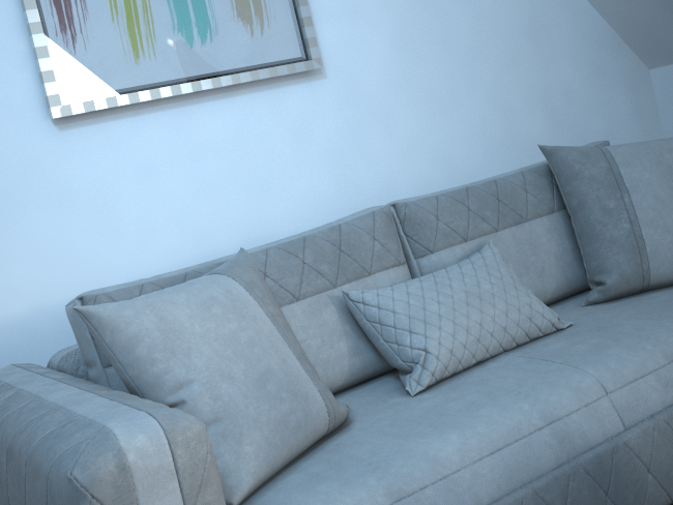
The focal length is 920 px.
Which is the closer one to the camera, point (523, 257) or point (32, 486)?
point (32, 486)

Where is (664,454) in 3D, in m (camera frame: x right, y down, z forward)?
(0.73, 0.45, 2.11)

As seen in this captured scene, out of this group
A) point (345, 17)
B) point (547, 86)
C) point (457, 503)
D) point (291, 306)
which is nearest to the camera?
point (457, 503)

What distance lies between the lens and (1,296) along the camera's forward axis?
2.58 m

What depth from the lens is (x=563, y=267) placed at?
2.79m

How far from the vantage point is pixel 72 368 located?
225 cm

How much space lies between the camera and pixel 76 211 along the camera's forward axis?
2.70m

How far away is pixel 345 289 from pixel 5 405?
0.90 m

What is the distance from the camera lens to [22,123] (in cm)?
262

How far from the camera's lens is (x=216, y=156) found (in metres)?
2.95

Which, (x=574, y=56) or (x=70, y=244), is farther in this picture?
(x=574, y=56)

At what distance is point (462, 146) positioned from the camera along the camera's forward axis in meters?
3.52

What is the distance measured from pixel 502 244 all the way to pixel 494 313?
1.27 feet

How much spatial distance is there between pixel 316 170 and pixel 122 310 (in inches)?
55.7

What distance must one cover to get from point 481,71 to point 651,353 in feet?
5.43

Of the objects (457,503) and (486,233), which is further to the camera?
(486,233)

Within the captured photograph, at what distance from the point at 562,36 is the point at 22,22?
2.24m

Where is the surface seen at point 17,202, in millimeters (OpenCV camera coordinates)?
(-920, -144, 2605)

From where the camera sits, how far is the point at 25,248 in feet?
8.58

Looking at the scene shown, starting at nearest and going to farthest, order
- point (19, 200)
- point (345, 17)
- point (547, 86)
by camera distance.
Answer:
1. point (19, 200)
2. point (345, 17)
3. point (547, 86)

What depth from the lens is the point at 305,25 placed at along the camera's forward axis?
10.2 ft

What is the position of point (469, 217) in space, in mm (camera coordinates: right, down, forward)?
(386, -102, 2686)

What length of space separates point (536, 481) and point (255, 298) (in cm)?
70
